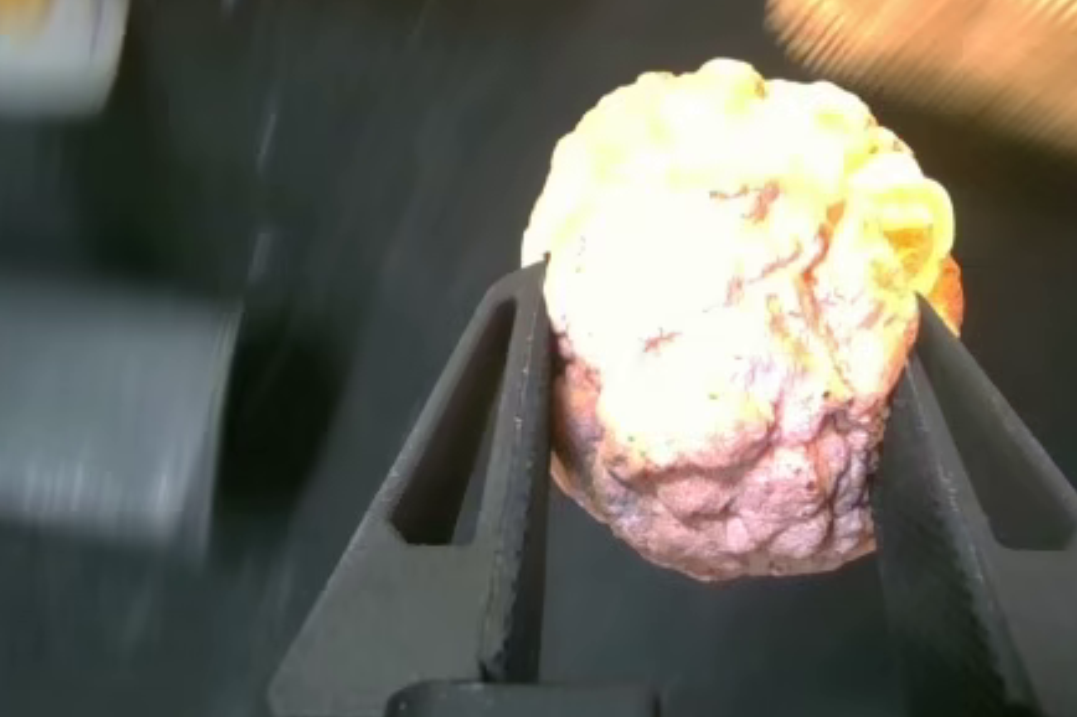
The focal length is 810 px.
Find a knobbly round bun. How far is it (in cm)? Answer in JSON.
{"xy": [740, 231], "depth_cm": 9.7}
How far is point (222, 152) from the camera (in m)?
0.25
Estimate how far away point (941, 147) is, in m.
0.23
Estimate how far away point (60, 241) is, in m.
0.25
